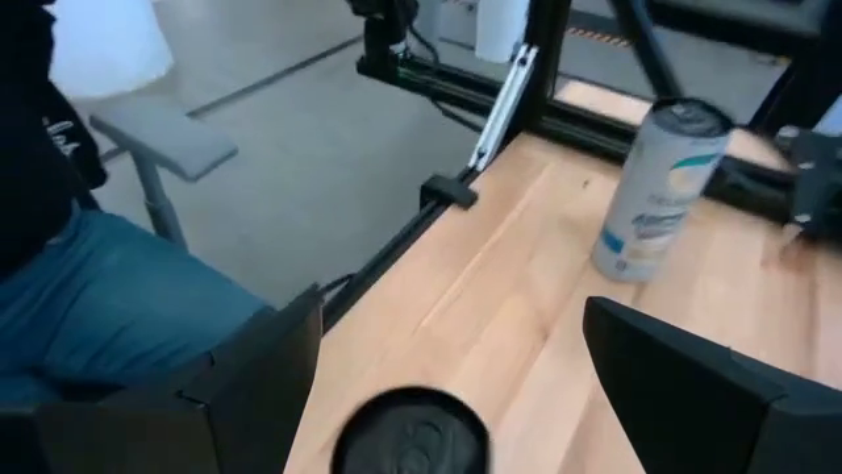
Edge to edge, how wide is the can? No need to be exact. Answer: 5 centimeters.
What's the span of the can along its longest direction? No need to be exact. Answer: 16 centimeters.
Who's closer to the camera, the black lid at [413, 433] or the can? Answer: The black lid.
